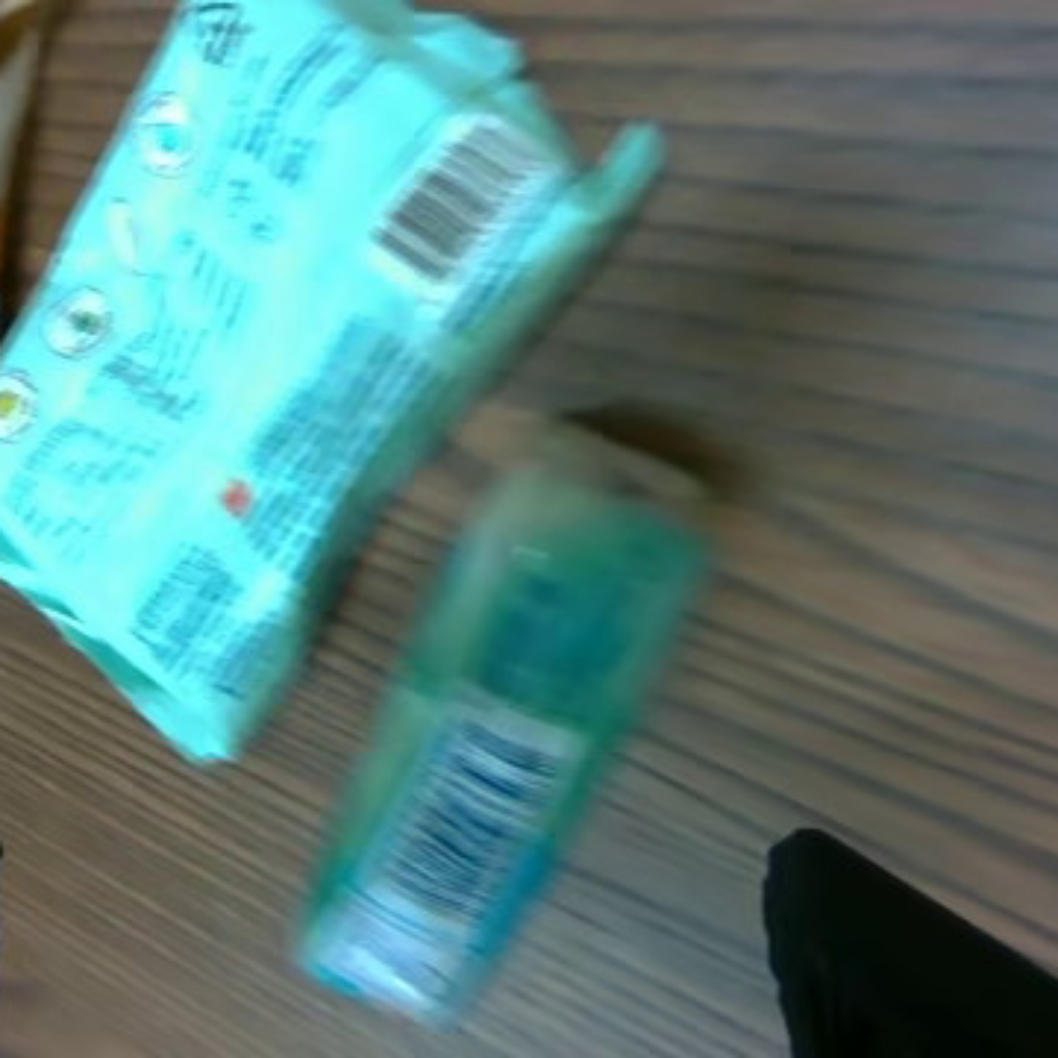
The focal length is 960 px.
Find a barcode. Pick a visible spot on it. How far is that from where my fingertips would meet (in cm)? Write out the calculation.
Where the fingertips would meet: at (404, 875), depth ~ 9.5 cm
Barcode: at (483, 174), depth ~ 13.4 cm
Ahead = object depth - fingertip depth = 13.4 - 9.5 = 3.9 cm
Right of the fingertips ~ 1.1 cm
Down from the fingertips ~ -8.4 cm
Distance = sqrt(ahead**2 + right**2 + down**2) = sqrt(3.9**2 + 1.1**2 + (-8.4)**2) = 9.3 cm
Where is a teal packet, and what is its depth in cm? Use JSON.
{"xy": [345, 216], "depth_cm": 13.7}
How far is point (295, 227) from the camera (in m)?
0.142
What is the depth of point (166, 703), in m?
0.162
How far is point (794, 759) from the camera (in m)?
0.150
